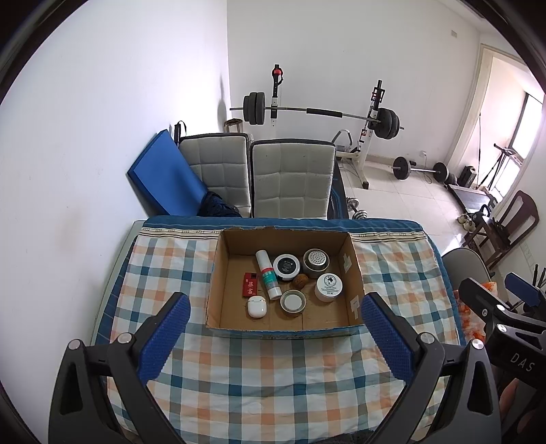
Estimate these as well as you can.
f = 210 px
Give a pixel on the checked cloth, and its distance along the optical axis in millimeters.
(259, 375), 385 mm

